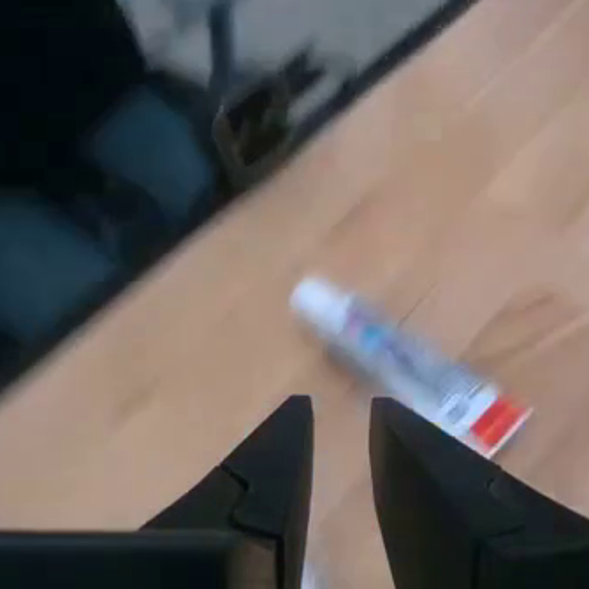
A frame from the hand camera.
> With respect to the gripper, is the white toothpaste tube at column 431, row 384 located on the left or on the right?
right
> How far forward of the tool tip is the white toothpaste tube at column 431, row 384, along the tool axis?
~9.1 cm
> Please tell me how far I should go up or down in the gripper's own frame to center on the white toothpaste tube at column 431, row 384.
down by 3.9 cm
